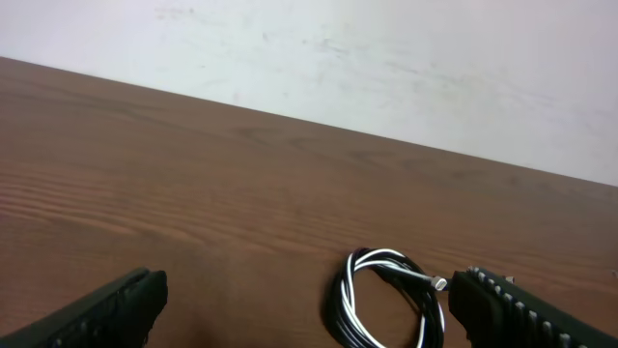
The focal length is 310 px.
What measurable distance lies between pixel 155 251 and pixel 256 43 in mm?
371

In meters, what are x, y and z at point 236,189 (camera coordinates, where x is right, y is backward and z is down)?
(-0.091, -0.380, 0.019)

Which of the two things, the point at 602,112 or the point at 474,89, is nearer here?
the point at 474,89

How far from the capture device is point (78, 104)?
447 millimetres

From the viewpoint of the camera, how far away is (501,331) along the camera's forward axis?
74 millimetres

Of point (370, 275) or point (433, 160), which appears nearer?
point (370, 275)

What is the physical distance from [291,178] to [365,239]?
0.431ft

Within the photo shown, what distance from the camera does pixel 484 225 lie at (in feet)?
1.486

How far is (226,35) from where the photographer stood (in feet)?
1.654

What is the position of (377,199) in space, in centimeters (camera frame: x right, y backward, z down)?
(9.2, -44.0, 3.5)

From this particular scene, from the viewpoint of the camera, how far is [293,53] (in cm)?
52.7

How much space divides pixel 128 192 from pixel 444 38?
1.745 feet

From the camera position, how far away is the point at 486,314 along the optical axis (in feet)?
0.263

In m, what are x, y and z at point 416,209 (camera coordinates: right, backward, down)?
(0.149, -0.444, 0.050)

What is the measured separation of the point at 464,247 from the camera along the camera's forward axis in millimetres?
397

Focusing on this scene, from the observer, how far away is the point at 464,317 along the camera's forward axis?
9.1 centimetres

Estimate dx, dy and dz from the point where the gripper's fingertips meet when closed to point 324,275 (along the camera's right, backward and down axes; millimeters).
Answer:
(14, -212, 65)

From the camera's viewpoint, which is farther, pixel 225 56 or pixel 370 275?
pixel 225 56

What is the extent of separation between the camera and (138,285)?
83 mm

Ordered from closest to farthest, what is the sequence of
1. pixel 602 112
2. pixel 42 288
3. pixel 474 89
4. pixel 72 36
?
1. pixel 42 288
2. pixel 72 36
3. pixel 474 89
4. pixel 602 112

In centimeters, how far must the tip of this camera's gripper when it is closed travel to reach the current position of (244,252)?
22.2

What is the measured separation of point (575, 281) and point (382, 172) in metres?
0.286

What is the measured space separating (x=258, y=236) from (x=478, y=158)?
547mm

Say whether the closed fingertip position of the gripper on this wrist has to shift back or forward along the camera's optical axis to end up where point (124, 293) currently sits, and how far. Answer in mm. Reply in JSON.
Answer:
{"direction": "back", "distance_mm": 19}

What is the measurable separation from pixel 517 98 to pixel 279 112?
18.06 inches

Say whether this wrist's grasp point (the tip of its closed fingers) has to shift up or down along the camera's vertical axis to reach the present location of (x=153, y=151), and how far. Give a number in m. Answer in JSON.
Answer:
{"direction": "up", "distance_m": 0.063}

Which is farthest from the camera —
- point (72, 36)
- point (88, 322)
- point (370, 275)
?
point (72, 36)
